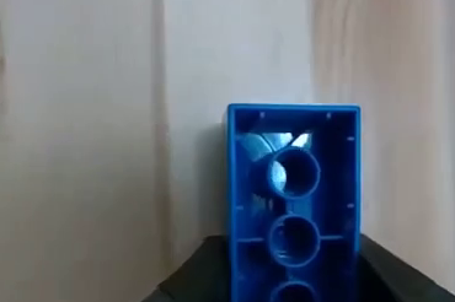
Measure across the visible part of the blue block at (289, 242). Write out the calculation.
Physical span ≈ 3.0 cm
Endpoints: (228, 243), (358, 241)
Span in the image = √((358 − 228)² + (243 − 241)²) = 130 px
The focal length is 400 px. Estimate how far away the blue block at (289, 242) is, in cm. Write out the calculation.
Depth = focal length × physical span / span in the image = 400 × 3.0 / 130 = 9.2 cm
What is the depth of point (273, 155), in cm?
9.1
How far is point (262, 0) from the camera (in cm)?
11.7
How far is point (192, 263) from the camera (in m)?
0.088
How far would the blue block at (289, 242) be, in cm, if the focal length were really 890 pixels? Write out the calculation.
Depth = focal length × physical span / span in the image = 890 × 3.0 / 130 = 20.5 cm
